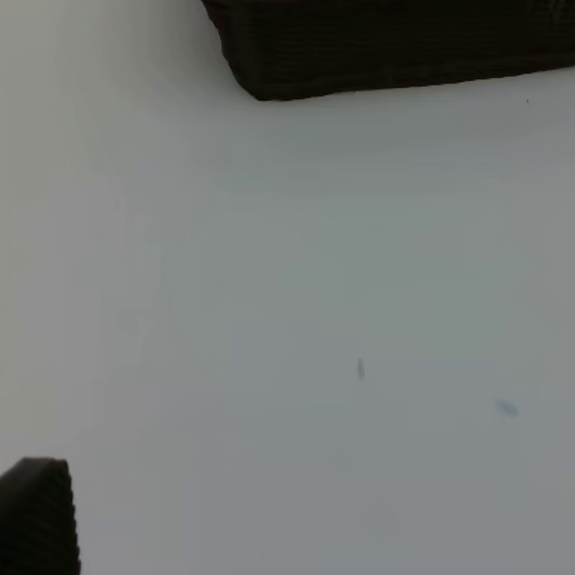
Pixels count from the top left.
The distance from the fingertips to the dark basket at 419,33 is 42.2 cm.
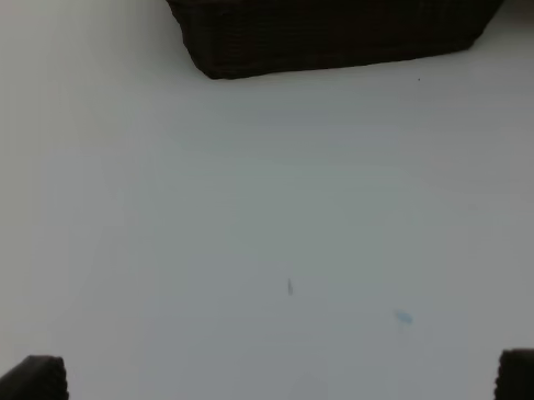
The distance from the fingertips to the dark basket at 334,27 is 42.3 cm.
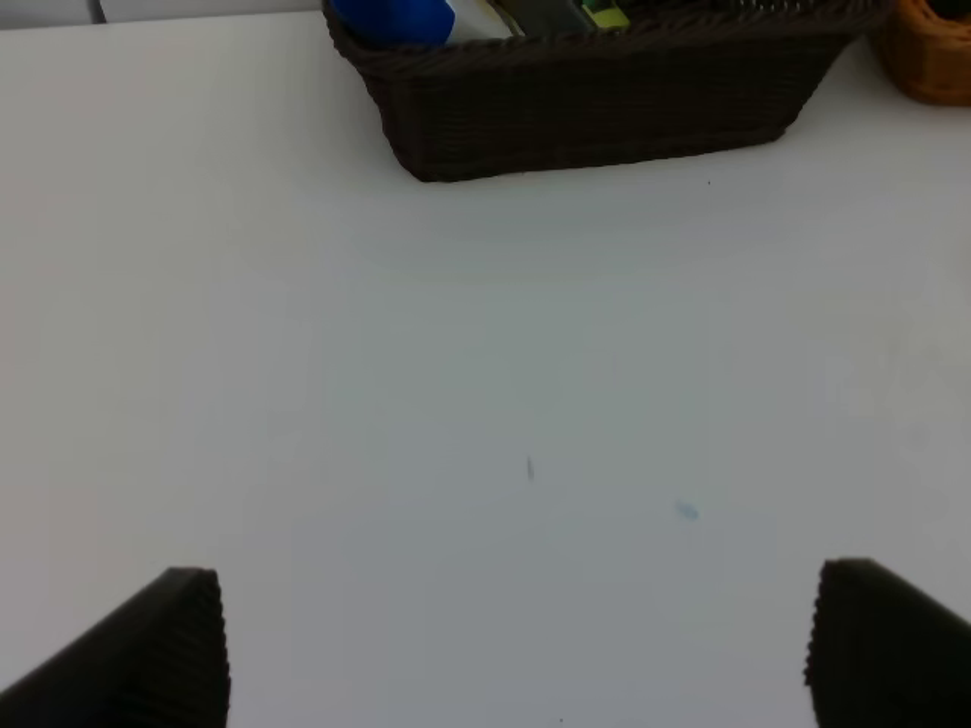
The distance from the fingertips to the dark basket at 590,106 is 42.1 cm.
